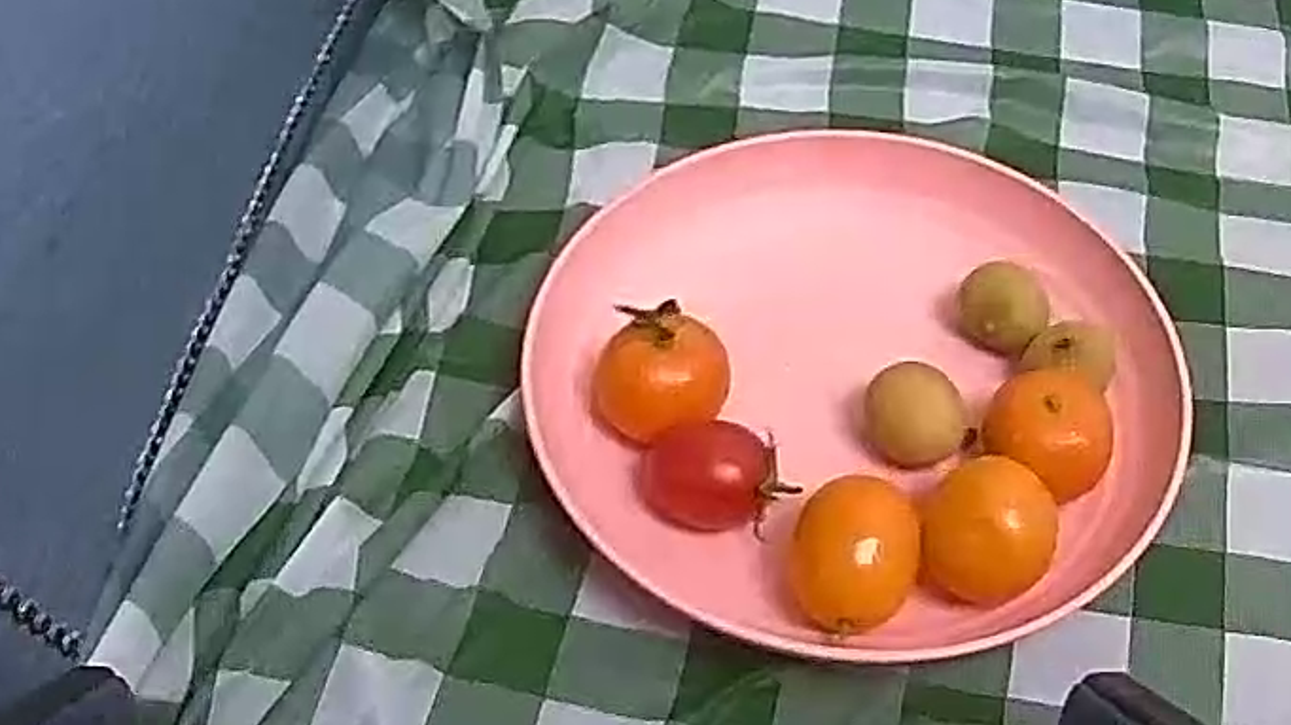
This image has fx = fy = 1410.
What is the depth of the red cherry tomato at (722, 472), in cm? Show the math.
True size ≈ 3.7 cm
Edge pixels: (644, 496), (772, 457)
Size in pixels = √((772 - 644)² + (496 - 457)²) = 134 px
Depth = focal length × true size / size in pixels = 1410 × 3.7 / 134 = 38.9 cm
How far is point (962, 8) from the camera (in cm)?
55.0
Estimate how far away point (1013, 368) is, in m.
0.423
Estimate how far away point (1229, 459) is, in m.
0.401
